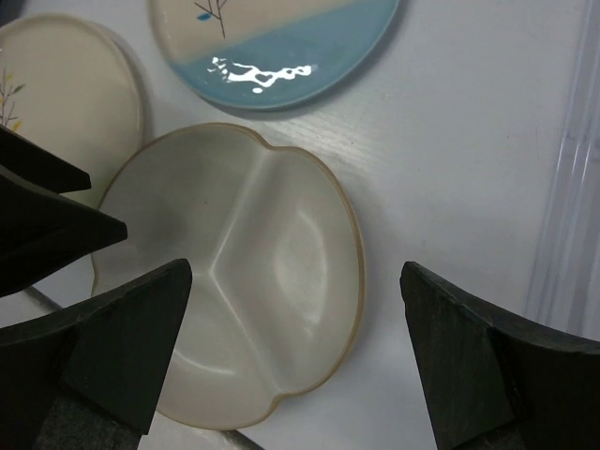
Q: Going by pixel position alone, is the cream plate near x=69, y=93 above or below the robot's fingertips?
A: above
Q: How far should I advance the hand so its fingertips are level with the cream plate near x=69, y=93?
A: 21.2 cm
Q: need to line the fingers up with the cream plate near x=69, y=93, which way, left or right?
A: left
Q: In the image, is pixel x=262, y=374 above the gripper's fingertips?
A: no
